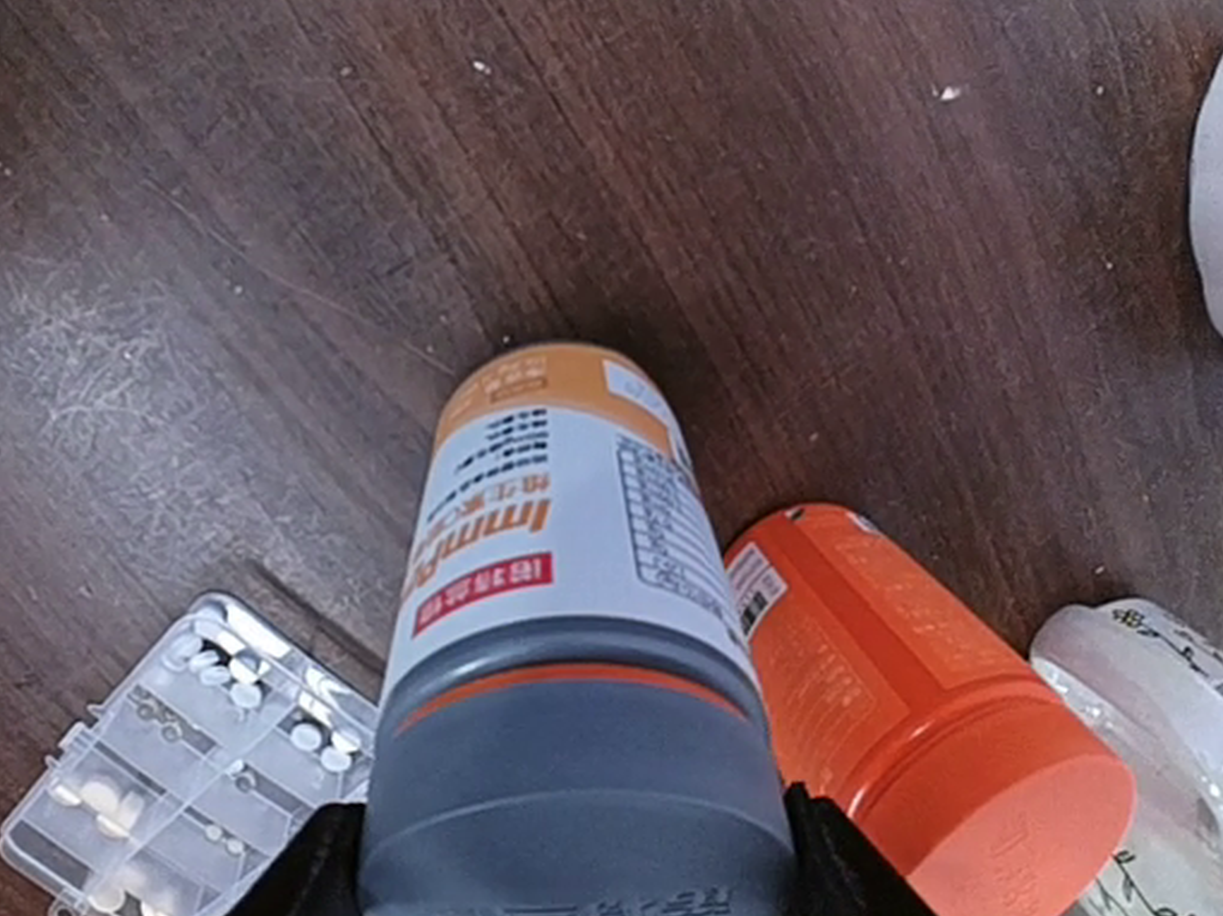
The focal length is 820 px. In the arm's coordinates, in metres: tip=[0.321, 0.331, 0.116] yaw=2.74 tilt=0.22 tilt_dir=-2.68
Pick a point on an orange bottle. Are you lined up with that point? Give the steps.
Orange bottle: at (905, 713)
Spot straight below the gripper: (576, 844)
Error right in the image: about 0.059 m
Error up in the image: about -0.004 m
Image right, in the arm's axes = (cos(yaw), sin(yaw)) = (cos(2.74), sin(2.74)) = (-0.920, 0.391)
Image up, in the arm's axes = (-sin(yaw), cos(yaw)) = (-0.391, -0.920)
Move = error right * image right + error up * image up = 0.059 * (-0.920, 0.391) + (-0.004) * (-0.391, -0.920) = (-0.053, 0.027) m
Target = tip + move = (0.321, 0.331) + (-0.053, 0.027) = (0.268, 0.358) m
Distance to move = sqrt((-0.053)^2 + 0.027^2) = 0.059 m
Lined up (within 0.02 m)? 0.059 >= 0.02, so no
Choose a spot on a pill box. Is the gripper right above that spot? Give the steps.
Pill box: at (171, 797)
Spot straight below the gripper: (576, 844)
Error right in the image: about -0.101 m
Error up in the image: about -0.076 m, after correcting for the viewing angle (in raw pixels, the point is above the landing spot)
Image right, in the arm's axes = (cos(yaw), sin(yaw)) = (cos(2.74), sin(2.74)) = (-0.920, 0.391)
Image up, in the arm's axes = (-sin(yaw), cos(yaw)) = (-0.391, -0.920)
Move = error right * image right + error up * image up = -0.101 * (-0.920, 0.391) + (-0.076) * (-0.391, -0.920) = (0.123, 0.030) m
Target = tip + move = (0.321, 0.331) + (0.123, 0.030) = (0.444, 0.361) m
Distance to move = sqrt(0.123^2 + 0.030^2) = 0.127 m
Lined up (within 0.02 m)? 0.127 >= 0.02, so no
